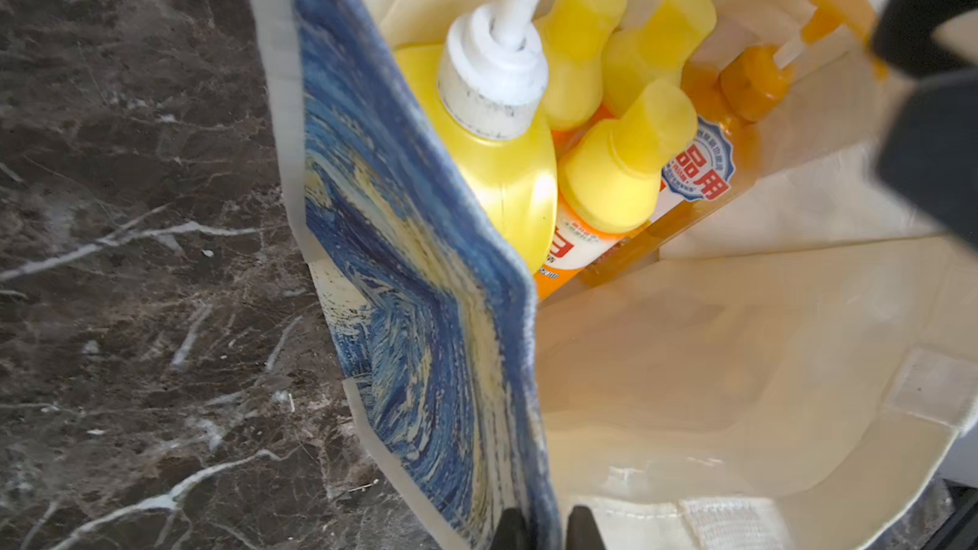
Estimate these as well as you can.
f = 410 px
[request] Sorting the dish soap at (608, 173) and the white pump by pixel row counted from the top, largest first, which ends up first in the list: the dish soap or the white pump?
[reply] The dish soap.
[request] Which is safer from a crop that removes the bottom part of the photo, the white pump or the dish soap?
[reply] The white pump.
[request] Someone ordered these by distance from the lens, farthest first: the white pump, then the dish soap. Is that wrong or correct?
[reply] Wrong.
